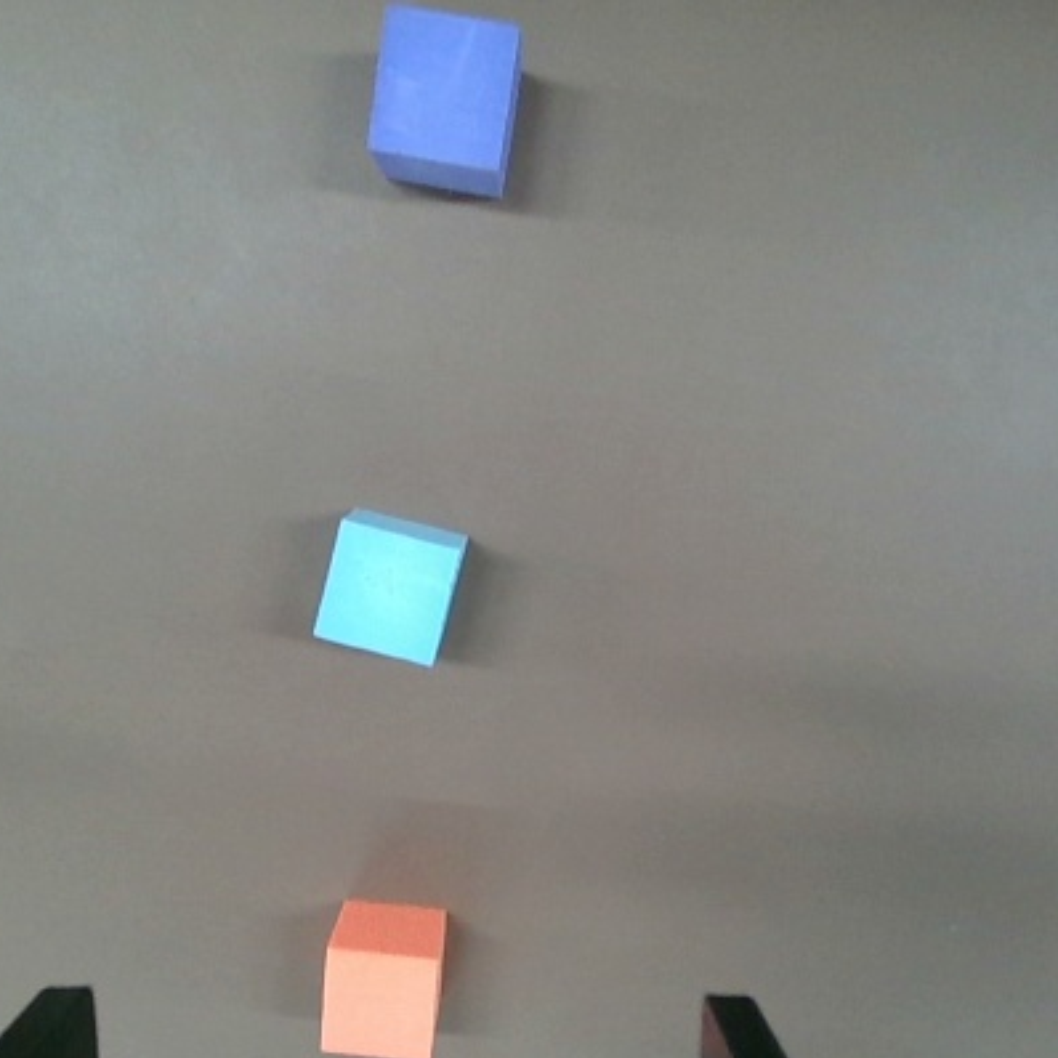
Operator: Estimate how far from the lens the orange block seen at (x=386, y=982) is. In centimeters, please. Just the number.
Robot: 54.5
Operator: Estimate how far from the lens the blue block seen at (x=394, y=588) is. In centimeters, please. Just the number.
Robot: 49.9
Operator: Estimate how far from the lens the purple block seen at (x=447, y=99) is. In centimeters, please. Just the number.
Robot: 45.2
Operator: Judging by the image, how wide do you think the blue block seen at (x=394, y=588) is (centimeters)? Just the number.
Robot: 6.2
